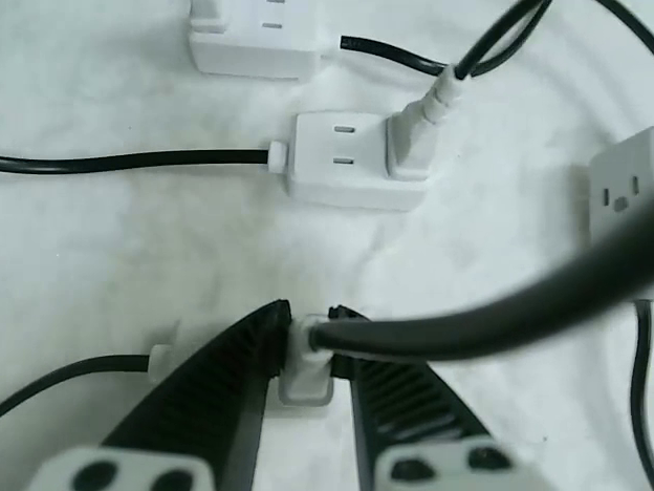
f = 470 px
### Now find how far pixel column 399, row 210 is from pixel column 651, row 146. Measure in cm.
The distance is about 8.3 centimeters.

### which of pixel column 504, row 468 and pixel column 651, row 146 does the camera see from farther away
Pixel column 651, row 146 is further.

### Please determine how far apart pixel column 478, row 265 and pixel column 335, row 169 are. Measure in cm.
Roughly 6.1 centimeters in a straight line.

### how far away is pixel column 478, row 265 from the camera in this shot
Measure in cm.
Maybe 17.1 centimeters.

